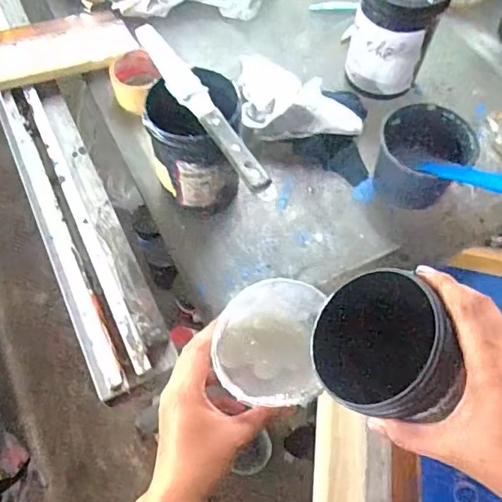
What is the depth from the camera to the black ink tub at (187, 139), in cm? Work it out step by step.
Edge pixels: (196, 67), (196, 213)
Actual size across the line of sight ≈ 17.4 cm
Size in the image = 213 - 67 = 146 px
Focal length ≈ 510 px
Depth = focal length × actual size / size in the image = 510 × 17.4 / 146 = 60.8 cm
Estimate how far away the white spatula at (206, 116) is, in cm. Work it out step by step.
Edge pixels: (138, 27), (275, 197)
Actual size across the line of sight ≈ 22.9 cm
Size in the image = √((275 - 138)² + (197 - 27)²) = 218 px
Depth = focal length × actual size / size in the image = 510 × 22.9 / 218 = 53.6 cm
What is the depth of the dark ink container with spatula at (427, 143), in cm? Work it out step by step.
Edge pixels: (377, 156), (477, 156)
Actual size across the line of sight ≈ 12.7 cm
Size in the image = 477 - 377 = 100 px
Depth = focal length × actual size / size in the image = 510 × 12.7 / 100 = 64.8 cm
